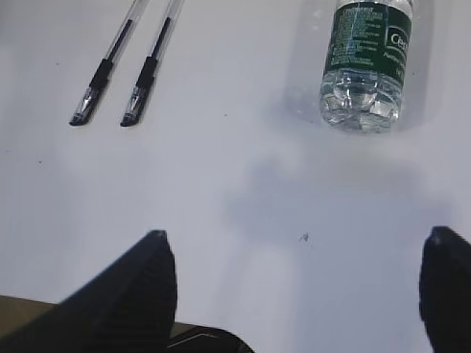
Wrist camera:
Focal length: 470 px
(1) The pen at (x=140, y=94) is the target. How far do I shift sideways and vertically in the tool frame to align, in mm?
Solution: left: 133 mm, down: 62 mm
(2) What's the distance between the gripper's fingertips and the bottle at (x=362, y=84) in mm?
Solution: 222 mm
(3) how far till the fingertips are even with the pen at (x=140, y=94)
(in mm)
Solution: 310 mm
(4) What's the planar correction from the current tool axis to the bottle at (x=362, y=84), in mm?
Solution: right: 51 mm, down: 25 mm
